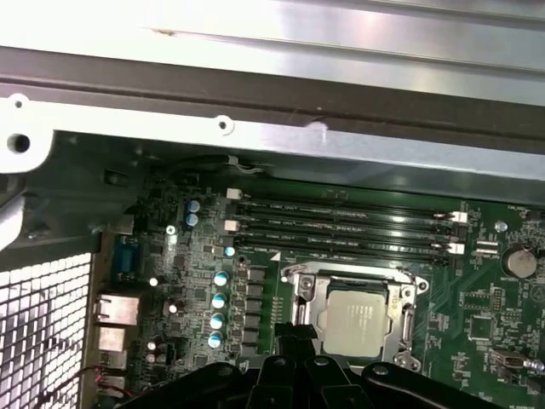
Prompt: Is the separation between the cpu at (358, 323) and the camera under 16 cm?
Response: No.

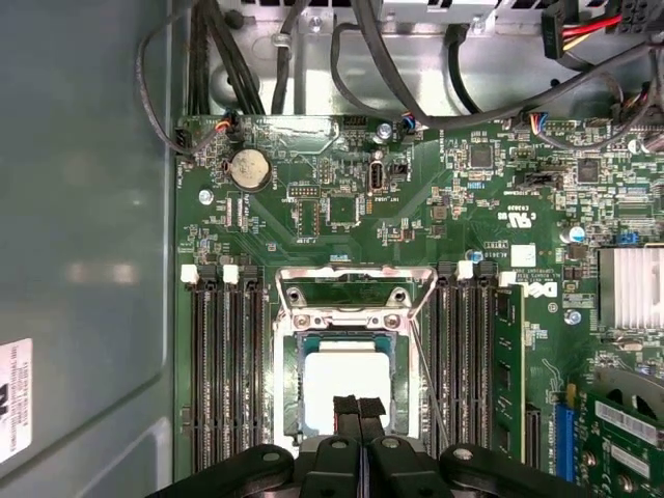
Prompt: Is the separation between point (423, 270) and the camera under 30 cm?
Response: Yes.

